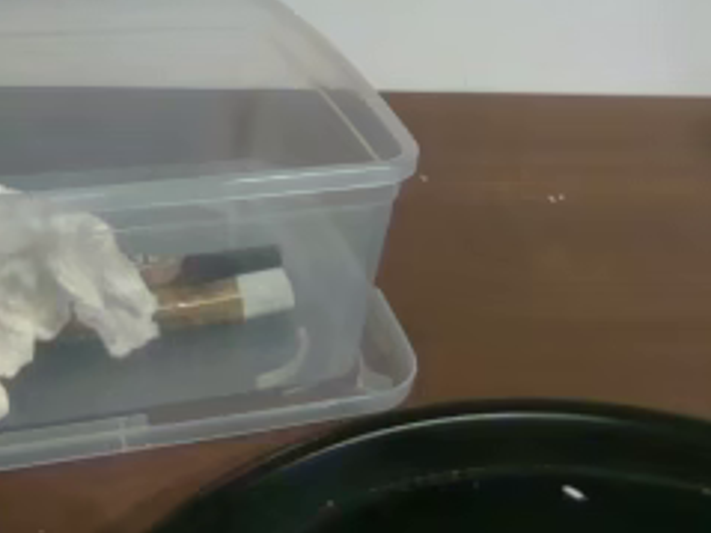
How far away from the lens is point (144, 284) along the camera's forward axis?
1.025ft

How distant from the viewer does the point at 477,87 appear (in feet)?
2.199

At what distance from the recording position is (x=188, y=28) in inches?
17.60

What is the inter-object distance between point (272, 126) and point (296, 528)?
7.90 inches

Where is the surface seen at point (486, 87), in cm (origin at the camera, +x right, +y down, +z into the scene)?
(8.8, -12.3, 67.2)

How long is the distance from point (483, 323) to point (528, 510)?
0.382 ft

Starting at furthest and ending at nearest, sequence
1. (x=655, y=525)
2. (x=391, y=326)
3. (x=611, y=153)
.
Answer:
(x=611, y=153) → (x=391, y=326) → (x=655, y=525)

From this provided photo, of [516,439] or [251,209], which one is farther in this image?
[516,439]

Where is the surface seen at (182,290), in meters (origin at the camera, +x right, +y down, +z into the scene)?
(-0.058, 0.008, 0.321)

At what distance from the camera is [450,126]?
2.036 ft

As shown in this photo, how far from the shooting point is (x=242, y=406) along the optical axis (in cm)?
36.1

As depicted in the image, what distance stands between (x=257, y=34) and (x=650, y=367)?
229 millimetres

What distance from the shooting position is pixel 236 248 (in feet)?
1.032

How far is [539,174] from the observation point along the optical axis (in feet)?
1.894

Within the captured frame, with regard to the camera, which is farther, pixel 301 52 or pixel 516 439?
pixel 301 52

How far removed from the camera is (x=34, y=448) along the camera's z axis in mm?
331

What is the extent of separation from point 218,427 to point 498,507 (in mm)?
101

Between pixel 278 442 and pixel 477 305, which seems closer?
pixel 278 442

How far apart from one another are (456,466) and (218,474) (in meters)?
0.084

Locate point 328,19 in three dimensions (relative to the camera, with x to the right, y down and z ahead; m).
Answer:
(-0.018, -0.160, 0.620)

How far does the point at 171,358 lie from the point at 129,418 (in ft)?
0.094

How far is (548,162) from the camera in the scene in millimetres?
590

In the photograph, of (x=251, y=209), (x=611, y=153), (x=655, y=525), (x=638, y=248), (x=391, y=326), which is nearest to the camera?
(x=251, y=209)
